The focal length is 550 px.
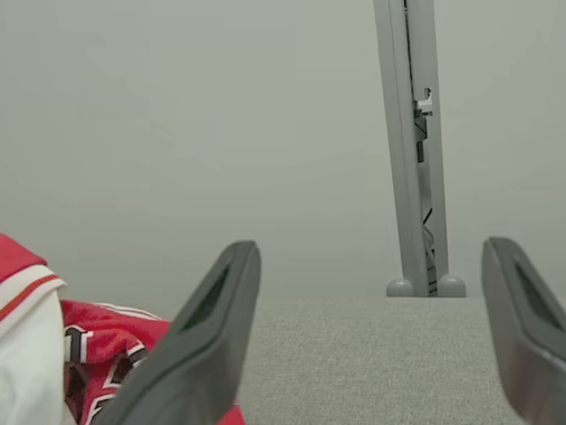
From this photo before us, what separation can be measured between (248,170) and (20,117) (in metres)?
0.339

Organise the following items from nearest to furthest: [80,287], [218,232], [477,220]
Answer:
[477,220] < [218,232] < [80,287]

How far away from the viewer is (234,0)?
2.252 ft

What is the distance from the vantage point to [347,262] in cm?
76.9

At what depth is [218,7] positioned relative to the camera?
2.281 ft

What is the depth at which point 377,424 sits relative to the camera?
12.24 inches

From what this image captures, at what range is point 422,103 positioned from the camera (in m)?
0.671

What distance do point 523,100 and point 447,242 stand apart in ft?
0.695

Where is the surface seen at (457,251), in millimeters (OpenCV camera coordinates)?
(235, 53, 726)

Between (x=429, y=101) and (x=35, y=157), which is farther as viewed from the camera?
(x=35, y=157)

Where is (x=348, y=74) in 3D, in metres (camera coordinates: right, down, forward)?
(0.080, -0.171, 0.678)

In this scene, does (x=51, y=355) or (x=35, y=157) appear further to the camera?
(x=35, y=157)

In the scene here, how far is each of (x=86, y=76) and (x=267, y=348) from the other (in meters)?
0.525

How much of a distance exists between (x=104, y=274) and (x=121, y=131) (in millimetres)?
234

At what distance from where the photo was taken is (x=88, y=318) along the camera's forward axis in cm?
24.9

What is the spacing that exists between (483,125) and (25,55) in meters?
0.620

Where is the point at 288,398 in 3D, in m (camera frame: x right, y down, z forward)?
(0.003, 0.117, 0.349)

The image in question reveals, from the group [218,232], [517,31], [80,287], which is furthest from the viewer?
[80,287]

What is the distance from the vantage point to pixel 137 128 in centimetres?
78.6

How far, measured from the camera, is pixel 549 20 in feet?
1.935

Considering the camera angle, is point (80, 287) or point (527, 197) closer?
point (527, 197)

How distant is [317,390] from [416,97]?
43.7 centimetres

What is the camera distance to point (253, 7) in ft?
2.239
